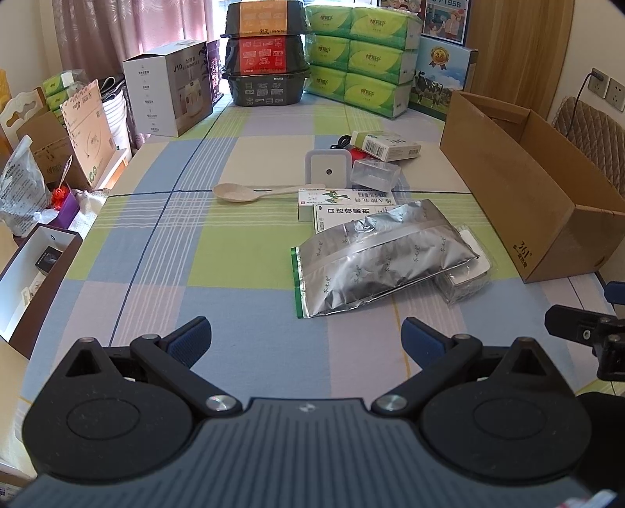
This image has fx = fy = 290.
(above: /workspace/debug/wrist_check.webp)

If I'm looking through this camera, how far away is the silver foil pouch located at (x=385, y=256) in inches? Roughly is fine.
10 inches
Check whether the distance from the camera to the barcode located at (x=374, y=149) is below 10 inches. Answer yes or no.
no
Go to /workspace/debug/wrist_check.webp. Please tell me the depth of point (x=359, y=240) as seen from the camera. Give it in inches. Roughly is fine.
11 inches
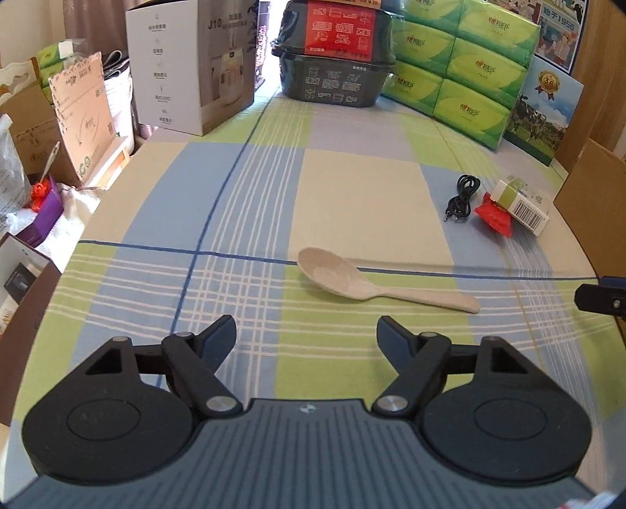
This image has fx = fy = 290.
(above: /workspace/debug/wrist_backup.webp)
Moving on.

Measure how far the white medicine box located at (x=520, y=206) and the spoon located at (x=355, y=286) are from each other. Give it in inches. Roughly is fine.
8 inches
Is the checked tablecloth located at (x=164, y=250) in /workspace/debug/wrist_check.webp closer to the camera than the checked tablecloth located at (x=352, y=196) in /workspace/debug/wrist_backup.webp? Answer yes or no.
no
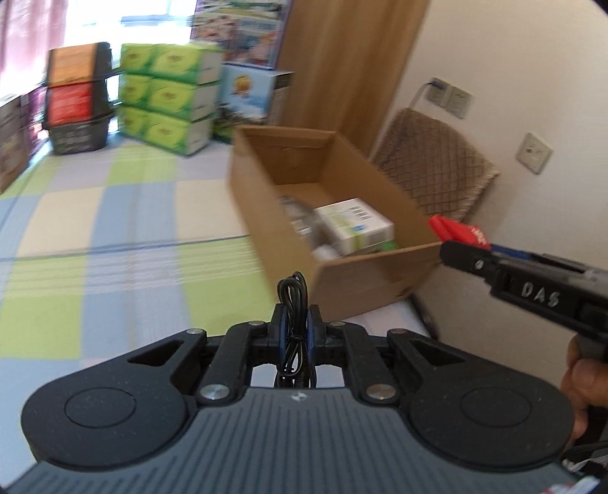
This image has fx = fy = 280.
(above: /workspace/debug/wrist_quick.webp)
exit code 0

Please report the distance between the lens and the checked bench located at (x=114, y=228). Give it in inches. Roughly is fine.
15 inches
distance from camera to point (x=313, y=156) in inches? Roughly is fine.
22 inches
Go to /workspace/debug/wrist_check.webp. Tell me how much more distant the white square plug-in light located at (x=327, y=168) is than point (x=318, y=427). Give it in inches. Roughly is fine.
13 inches
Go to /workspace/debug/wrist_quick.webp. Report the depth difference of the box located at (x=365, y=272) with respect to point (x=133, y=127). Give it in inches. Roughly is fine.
-11 inches
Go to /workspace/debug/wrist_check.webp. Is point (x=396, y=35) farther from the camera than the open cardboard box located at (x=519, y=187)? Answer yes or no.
yes
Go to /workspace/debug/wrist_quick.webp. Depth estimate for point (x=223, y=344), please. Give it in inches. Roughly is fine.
3 inches
